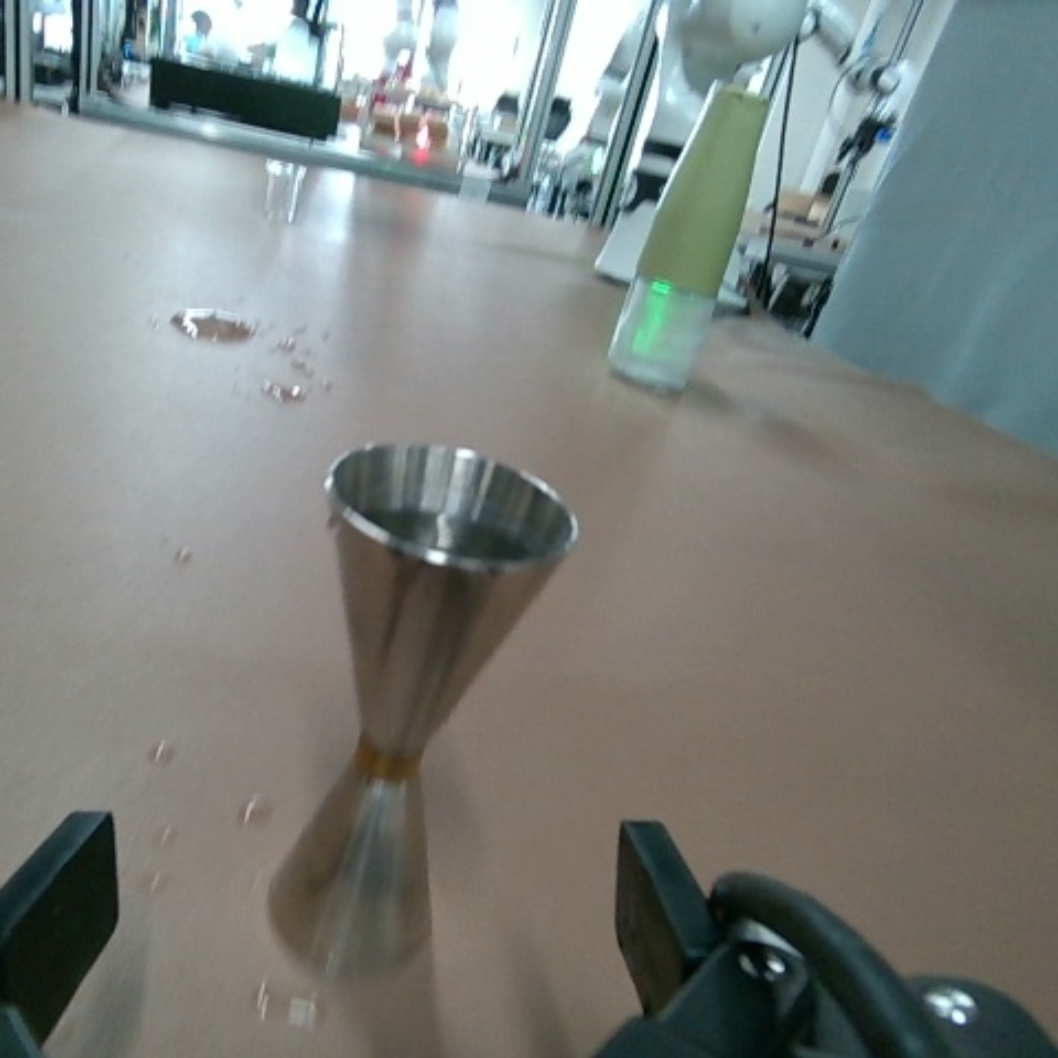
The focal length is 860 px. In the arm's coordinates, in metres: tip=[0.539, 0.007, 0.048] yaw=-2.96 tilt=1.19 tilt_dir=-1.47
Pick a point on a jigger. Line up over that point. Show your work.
Jigger: at (419, 662)
Where the gripper would land: (331, 1027)
Offset right in the picture ≈ 0.003 m
Offset up in the picture ≈ 0.017 m
Picture right, in the arm's axes = (cos(yaw), sin(yaw)) = (cos(-2.96), sin(-2.96)) = (-0.984, -0.181)
Picture up, in the arm's axes = (-sin(yaw), cos(yaw)) = (0.181, -0.984)
Move = offset right × picture right + offset up × picture up = 0.003 × (-0.984, -0.181) + 0.017 × (0.181, -0.984) = (0.000, -0.017) m
Target = tip + move = (0.539, 0.007) + (0.000, -0.017) = (0.539, -0.010) m
Distance to move = √(0.000² + (-0.017)²) = 0.017 m
Lined up to begin with (within 0.02 m)? 0.017 < 0.02, so yes
